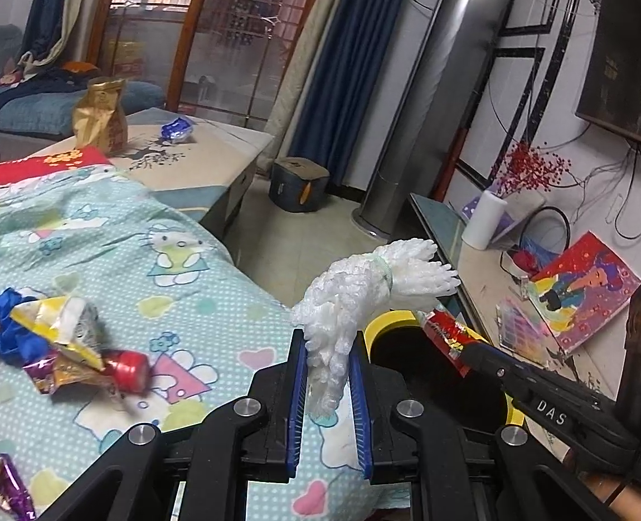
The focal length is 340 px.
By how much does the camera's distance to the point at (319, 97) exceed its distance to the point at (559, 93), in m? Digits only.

0.88

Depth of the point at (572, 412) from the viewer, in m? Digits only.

0.13

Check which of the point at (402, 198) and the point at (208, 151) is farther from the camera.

point at (402, 198)

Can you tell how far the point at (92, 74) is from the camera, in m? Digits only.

1.67

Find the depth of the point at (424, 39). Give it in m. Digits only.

1.54

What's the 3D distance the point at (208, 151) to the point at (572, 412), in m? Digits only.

1.26

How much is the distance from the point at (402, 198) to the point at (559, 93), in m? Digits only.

1.06

